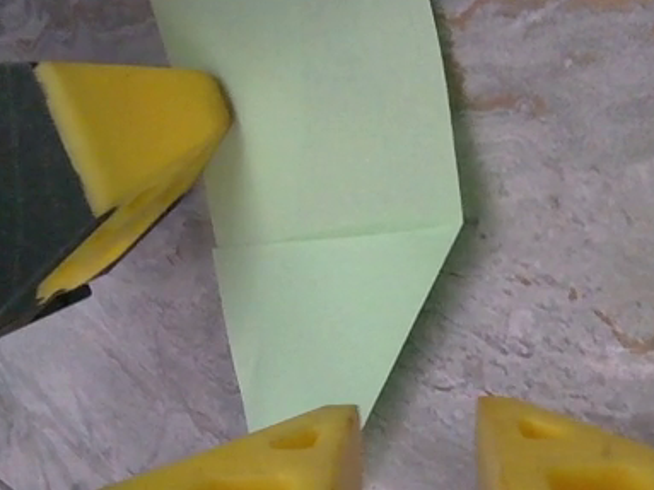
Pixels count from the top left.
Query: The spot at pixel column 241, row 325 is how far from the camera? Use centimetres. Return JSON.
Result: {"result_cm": 19.2}
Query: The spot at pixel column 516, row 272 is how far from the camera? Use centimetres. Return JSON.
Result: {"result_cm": 11.3}
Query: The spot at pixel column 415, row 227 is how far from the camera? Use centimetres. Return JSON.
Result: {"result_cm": 12.8}
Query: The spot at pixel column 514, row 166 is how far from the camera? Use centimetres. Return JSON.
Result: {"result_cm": 10.7}
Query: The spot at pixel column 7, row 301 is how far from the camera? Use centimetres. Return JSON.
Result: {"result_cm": 15.4}
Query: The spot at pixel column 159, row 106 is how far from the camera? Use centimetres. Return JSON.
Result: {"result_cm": 15.6}
